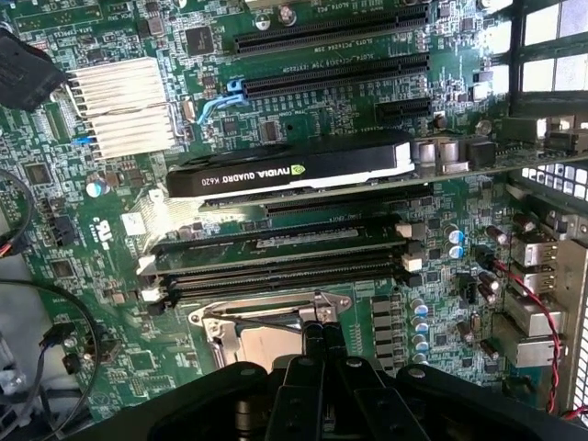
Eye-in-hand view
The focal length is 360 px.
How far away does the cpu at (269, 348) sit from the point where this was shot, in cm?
Approximately 22.8 centimetres
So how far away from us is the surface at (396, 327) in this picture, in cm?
Approximately 22.8 centimetres
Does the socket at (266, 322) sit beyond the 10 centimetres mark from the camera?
Yes
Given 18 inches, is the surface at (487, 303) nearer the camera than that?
Yes
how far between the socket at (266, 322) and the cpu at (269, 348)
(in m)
Approximately 0.018 metres
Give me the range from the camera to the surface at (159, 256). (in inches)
Approximately 7.9 inches
